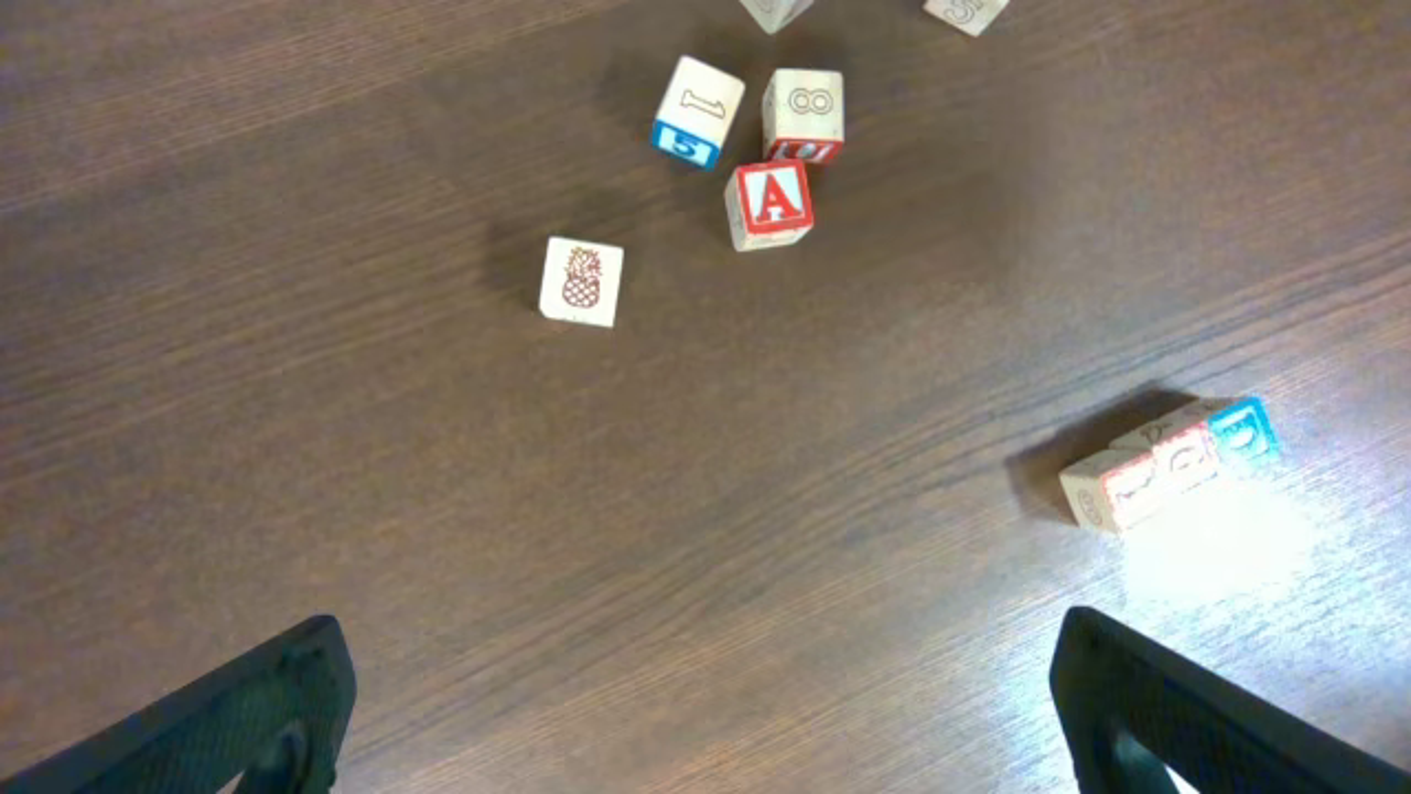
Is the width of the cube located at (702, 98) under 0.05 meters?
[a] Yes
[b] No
[a]
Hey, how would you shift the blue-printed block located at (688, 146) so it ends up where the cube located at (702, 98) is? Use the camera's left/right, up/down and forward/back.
0.006 meters right, 0.016 meters up, 0.012 meters back
